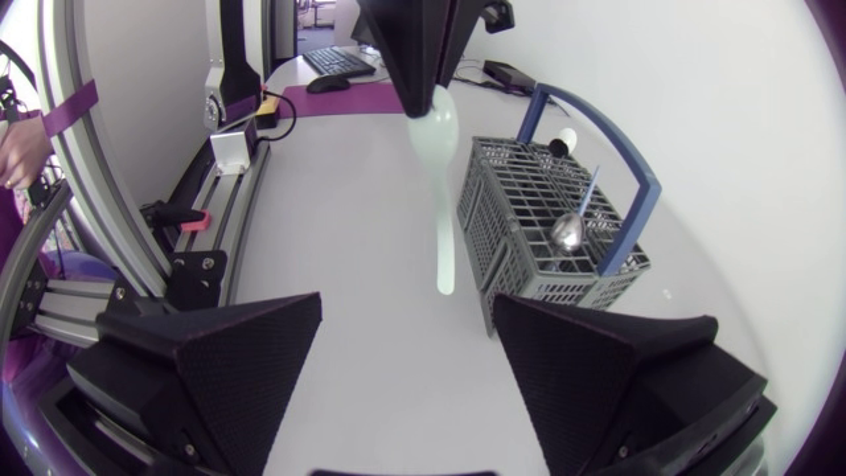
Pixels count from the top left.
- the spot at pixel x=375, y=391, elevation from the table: 0.000 meters
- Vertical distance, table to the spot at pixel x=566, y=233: 0.135 meters
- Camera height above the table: 0.277 meters
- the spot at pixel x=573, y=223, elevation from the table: 0.142 meters
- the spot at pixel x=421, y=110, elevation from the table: 0.232 meters
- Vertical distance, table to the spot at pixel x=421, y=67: 0.249 meters
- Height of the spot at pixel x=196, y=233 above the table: 0.037 meters
